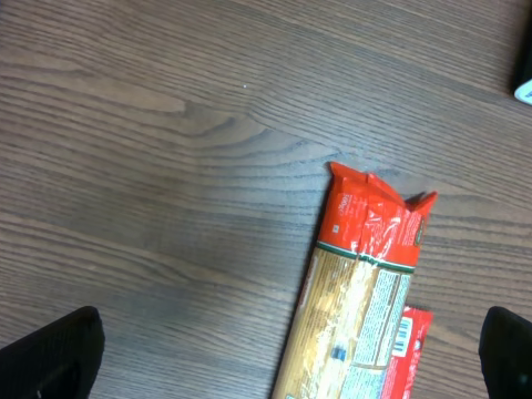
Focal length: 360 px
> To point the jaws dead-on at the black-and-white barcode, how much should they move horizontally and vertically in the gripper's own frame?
Right by 95 mm, then down by 172 mm
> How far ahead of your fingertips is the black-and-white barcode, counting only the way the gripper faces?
141 mm
